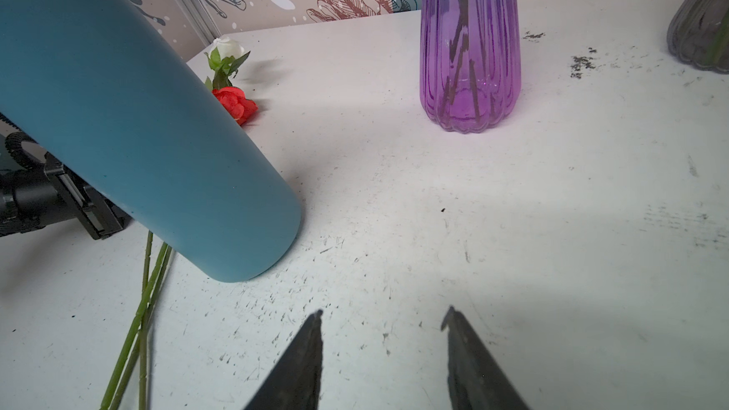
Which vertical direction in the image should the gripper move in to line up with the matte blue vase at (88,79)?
Up
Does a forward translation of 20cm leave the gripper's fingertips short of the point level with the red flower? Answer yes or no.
Yes
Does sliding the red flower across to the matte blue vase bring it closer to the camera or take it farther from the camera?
Closer
